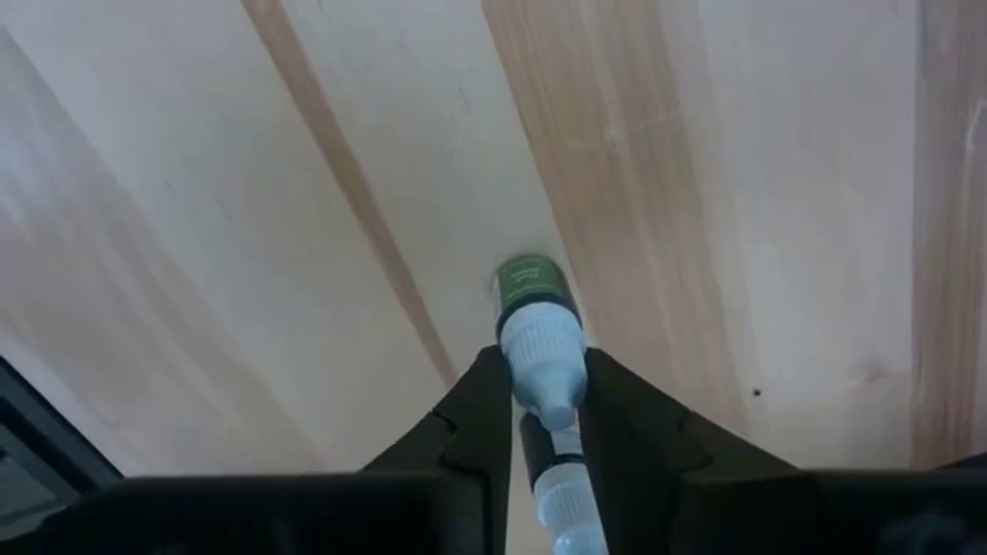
<question>how far should the hand go to the side and up or down to be in front of the green bottle near (537, 327)
Report lengths in centimeters. A rough figure will do.</question>
<answer>0 cm left / 1 cm up</answer>
<question>camera to the green bottle near (537, 327) distance pls
Report lengths in centimeters. A rough figure will do.</question>
<answer>Approximately 10 cm</answer>
